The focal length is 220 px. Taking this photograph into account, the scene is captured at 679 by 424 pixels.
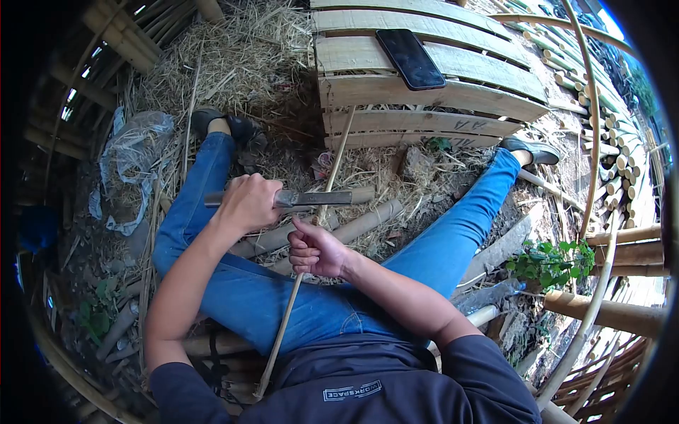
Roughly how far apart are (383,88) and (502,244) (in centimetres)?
63.4

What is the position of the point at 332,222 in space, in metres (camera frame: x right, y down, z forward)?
(-0.034, 0.010, 0.585)

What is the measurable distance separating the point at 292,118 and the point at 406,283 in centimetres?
60.7

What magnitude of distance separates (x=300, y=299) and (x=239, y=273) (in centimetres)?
13.9

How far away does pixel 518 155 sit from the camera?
0.585 metres

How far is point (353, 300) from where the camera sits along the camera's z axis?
0.420 m

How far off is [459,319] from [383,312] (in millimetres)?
157

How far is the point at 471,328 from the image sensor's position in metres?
0.305

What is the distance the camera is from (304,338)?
0.366 metres

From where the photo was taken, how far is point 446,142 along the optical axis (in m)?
0.590

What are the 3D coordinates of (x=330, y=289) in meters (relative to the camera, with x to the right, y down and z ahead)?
(-0.031, 0.146, 0.433)

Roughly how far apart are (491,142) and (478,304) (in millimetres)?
565

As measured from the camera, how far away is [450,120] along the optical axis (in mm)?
462

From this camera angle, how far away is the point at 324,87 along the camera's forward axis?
32.7cm

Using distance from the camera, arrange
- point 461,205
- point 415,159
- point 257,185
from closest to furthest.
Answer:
point 257,185
point 461,205
point 415,159

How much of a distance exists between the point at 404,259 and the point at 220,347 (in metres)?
0.583

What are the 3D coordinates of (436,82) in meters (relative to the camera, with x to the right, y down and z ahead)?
(0.155, -0.233, 0.292)

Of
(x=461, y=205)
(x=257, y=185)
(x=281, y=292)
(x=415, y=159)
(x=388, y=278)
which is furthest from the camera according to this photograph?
(x=415, y=159)

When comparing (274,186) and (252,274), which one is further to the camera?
(252,274)

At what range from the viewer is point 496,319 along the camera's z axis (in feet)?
1.855

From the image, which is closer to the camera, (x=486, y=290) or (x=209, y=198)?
(x=209, y=198)

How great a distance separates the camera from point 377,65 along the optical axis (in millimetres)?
299

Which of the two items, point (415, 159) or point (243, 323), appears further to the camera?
point (415, 159)
